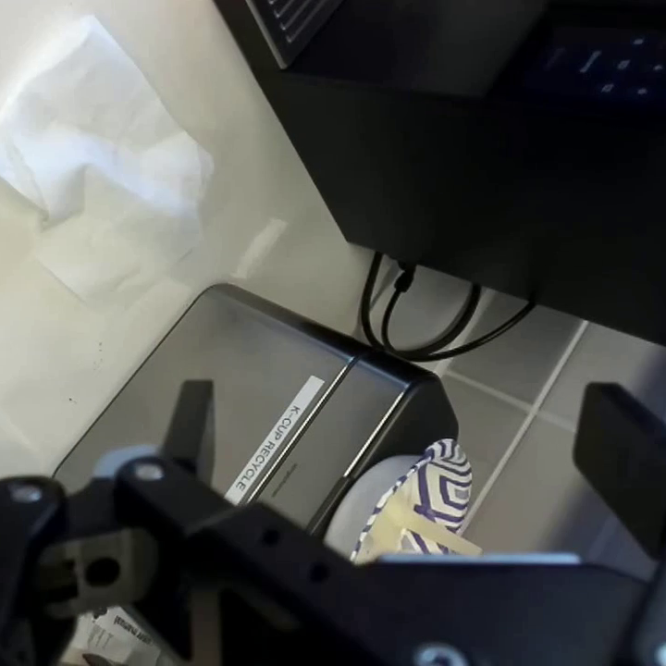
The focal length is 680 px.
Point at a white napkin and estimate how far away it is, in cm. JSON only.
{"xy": [91, 149], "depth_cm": 44.2}
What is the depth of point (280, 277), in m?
0.64
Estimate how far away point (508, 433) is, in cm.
65.8
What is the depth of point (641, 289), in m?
0.46
